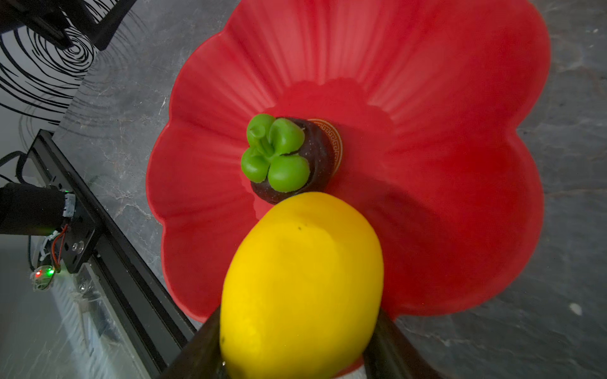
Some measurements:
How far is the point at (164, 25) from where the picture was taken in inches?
14.0
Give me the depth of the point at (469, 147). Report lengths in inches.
4.2
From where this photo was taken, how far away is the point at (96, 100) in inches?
15.7
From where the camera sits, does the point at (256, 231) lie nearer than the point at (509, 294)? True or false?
True.
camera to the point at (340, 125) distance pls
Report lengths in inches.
6.9
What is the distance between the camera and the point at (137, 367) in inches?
7.9
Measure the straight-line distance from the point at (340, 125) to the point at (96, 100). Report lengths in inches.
18.9
